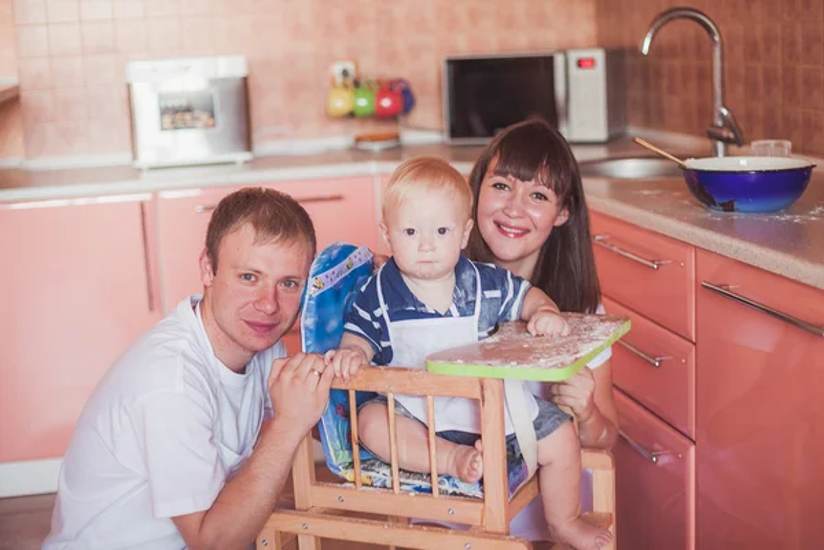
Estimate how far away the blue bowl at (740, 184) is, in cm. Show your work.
Edge pixels: (681, 167), (814, 167)
True size ≈ 26.8 cm
Size in pixels = 814 − 681 = 133 px
Focal length ≈ 1190 px
Depth = focal length × true size ÷ size in pixels = 1190 × 26.8 ÷ 133 = 239.8 cm
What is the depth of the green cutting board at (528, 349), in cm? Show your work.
Edge pixels: (425, 363), (628, 331)
True size ≈ 27.8 cm
Size in pixels = √((628 − 425)² + (363 − 331)²) = 206 px
Depth = focal length × true size ÷ size in pixels = 1190 × 27.8 ÷ 206 = 160.6 cm
